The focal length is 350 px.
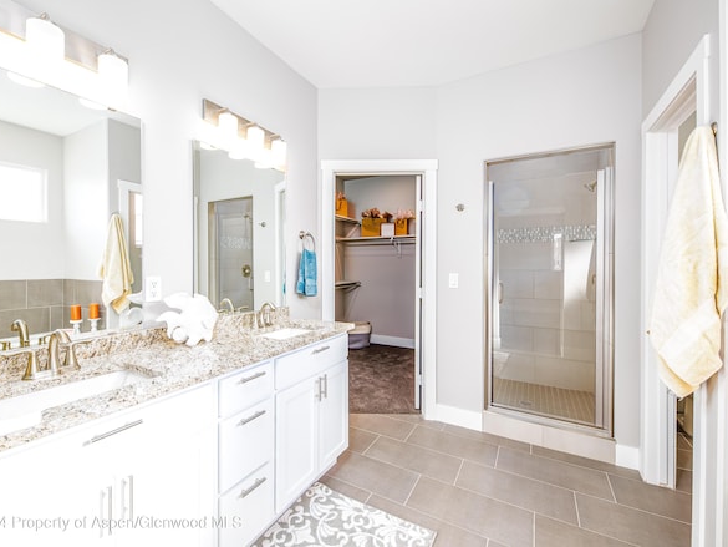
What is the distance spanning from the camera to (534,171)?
2524 millimetres

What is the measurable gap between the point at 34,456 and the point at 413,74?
9.70ft

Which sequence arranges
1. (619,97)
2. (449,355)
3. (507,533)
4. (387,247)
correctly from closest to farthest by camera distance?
(507,533), (619,97), (449,355), (387,247)

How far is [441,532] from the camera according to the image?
165 cm

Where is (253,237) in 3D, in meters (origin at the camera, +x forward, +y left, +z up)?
(2.26, 0.73, 0.24)

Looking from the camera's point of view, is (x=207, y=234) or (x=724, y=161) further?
(x=207, y=234)

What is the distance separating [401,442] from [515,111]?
253 centimetres

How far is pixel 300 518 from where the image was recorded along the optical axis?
5.64ft

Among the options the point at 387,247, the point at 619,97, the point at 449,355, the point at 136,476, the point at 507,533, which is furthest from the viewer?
the point at 387,247

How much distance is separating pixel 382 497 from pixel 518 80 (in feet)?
9.47

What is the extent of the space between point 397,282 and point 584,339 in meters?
2.80

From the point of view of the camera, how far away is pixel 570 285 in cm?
244

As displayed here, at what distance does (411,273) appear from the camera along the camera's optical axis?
488cm

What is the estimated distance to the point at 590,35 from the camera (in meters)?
2.21

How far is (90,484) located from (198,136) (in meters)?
1.62

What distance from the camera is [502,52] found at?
7.90ft

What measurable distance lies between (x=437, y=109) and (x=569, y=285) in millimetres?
1693

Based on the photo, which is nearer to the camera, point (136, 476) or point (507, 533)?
point (136, 476)

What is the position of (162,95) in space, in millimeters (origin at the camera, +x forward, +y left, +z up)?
(1703, 997, 880)

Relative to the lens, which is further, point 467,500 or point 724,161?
point 467,500

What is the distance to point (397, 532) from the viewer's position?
5.38ft

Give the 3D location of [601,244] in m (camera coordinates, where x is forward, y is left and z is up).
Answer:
(2.32, -1.58, 0.19)

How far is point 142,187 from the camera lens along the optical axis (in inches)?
63.6
